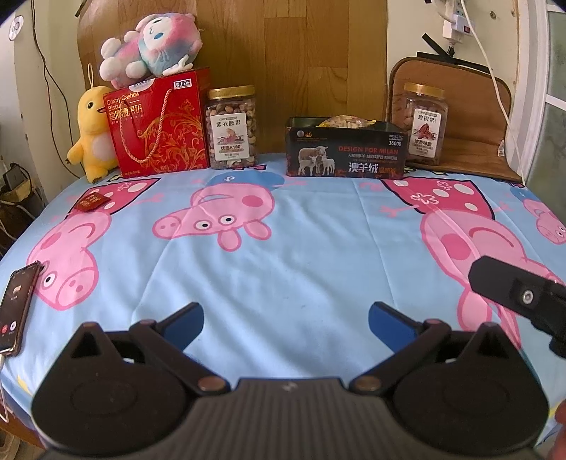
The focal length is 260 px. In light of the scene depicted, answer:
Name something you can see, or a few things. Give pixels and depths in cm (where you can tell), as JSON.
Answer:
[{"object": "small red packet", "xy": [90, 202], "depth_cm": 37.7}, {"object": "red gift box", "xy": [159, 124], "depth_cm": 41.0}, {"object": "plush toy", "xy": [150, 63], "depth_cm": 35.1}, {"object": "dark open box", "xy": [345, 150], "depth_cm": 39.1}, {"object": "phone", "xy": [15, 308]}, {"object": "cloth", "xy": [283, 247], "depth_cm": 27.5}]

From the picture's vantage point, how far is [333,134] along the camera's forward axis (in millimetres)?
377

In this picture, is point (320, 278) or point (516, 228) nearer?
point (320, 278)

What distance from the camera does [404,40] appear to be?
16.10 inches

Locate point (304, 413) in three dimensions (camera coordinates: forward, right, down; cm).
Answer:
(4.9, 0.3, 3.7)

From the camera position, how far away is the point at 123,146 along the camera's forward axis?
0.430 metres

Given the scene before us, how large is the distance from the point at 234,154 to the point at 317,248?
0.901 ft

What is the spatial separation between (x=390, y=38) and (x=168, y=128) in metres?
0.499

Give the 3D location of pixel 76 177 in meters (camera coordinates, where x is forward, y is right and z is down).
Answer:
(0.565, -0.625, -0.194)

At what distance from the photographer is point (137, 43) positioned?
0.329 m

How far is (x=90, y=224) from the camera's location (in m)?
0.327

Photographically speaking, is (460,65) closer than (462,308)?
No

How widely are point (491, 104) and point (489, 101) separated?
1.3 cm

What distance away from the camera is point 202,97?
0.403 m

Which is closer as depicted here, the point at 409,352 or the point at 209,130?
the point at 409,352

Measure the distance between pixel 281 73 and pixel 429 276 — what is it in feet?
1.602

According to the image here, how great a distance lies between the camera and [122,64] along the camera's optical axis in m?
0.334

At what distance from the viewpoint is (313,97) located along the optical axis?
51.1 centimetres
